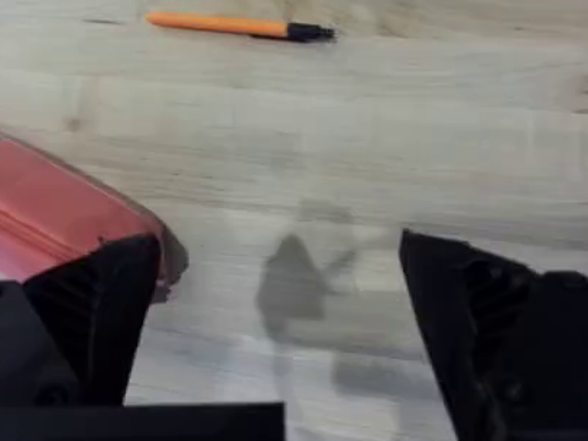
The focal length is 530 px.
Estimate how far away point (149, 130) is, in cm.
40.6
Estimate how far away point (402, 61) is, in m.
0.38
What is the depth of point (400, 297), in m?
0.36
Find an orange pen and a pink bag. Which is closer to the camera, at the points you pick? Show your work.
Orange pen: pixel (296, 32), depth: about 37.8 cm
Pink bag: pixel (12, 206), depth: about 32.5 cm
Comparison: 32.5 < 37.8
Answer: pink bag
